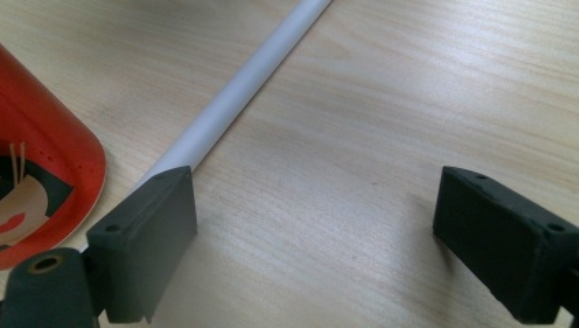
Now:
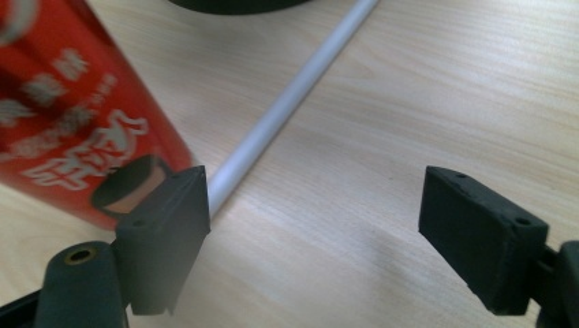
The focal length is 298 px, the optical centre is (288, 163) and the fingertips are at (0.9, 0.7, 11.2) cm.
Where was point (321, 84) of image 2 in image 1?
[287, 65]
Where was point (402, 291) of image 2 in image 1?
out of view
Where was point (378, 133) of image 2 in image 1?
[357, 125]
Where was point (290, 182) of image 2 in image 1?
[242, 191]
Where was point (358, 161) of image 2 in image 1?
[332, 162]
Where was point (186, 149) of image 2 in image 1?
[99, 149]
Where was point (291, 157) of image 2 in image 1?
[245, 158]
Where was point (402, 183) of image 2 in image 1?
[388, 190]
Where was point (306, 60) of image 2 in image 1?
[267, 37]
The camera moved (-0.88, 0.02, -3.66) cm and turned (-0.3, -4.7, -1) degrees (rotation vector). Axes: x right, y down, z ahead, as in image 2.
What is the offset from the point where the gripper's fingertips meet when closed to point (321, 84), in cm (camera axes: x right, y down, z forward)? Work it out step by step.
In image 1: (287, 65)
Lens distortion: small
Corrected for the turn = (287, 65) rotated by (0.3, 4.7, 1) degrees = (313, 63)
Shift in y = 63 - 84 = -21 px
Pixels from centre = 63 - 163 = -100 px
Depth = (focal length * move down - pixels from centre * move ahead) / shift = (298 * 0.02 - (-100) * (-3.66)) / (-21) = (5.96 - 366) / (-21) = -360.04 / (-21) = 17.1 cm
Right of the camera = (x - centre x) * depth / focal length = (321 - 288) * 17.1 / 298 = 1.9 cm
Down from the camera = (y - centre y) * depth / focal length = (84 - 163) * 17.1 / 298 = -4.5 cm
Offset = (right, down, depth) - fingertips = (1.9, -4.5, 17.1) - (0.9, 0.7, 11.2) = (1.0, -5.2, 5.9) cm
Is that point where the fingertips would close? no
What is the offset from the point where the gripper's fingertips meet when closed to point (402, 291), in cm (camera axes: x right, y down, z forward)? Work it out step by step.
In image 1: out of view, so can't triangulate
Estimated depth ≈ 12.1 cm
Right of the camera = (x - centre x) * depth / focal length = (402 - 288) * 12.1 / 298 = 4.6 cm
Down from the camera = (y - centre y) * depth / focal length = (291 - 163) * 12.1 / 298 = 5.2 cm
Offset = (right, down, depth) - fingertips = (4.6, 5.2, 12.1) - (0.9, 0.7, 11.2) = (3.7, 4.5, 0.9) cm
Is that point where the fingertips would close? no
